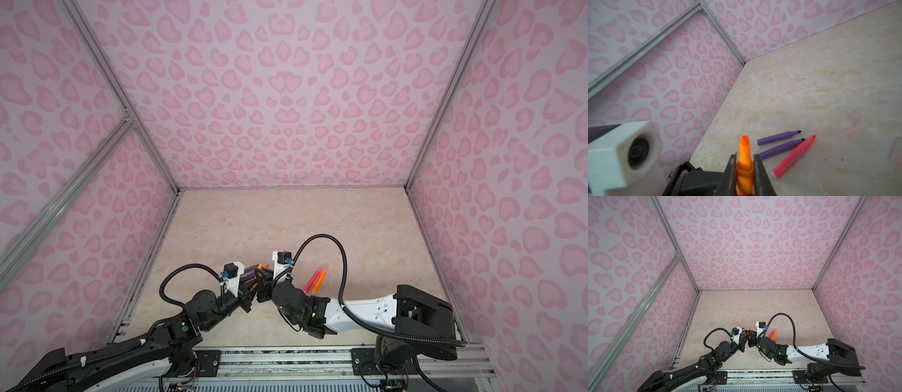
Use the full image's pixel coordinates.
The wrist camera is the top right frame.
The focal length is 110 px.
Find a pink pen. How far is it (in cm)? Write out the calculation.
Position in the image: (793, 156)
Edges: (773, 176), (815, 135)
Apparent span = sqrt((815 - 773)**2 + (176 - 135)**2) = 59 px
Actual span ~ 12.2 cm
Distance = focal length * actual span / apparent span = 110 * 12.2 / 59 = 22.7 cm
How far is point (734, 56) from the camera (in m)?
0.787
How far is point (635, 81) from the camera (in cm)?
44.3
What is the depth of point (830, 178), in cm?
19.1
